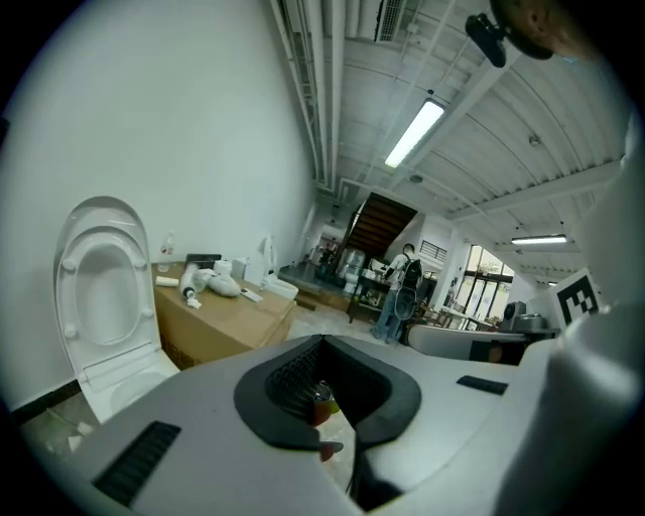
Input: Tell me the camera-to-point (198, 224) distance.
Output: 0.86 m
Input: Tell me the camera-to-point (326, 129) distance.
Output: 1.63 m
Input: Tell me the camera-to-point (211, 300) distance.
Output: 0.60 m
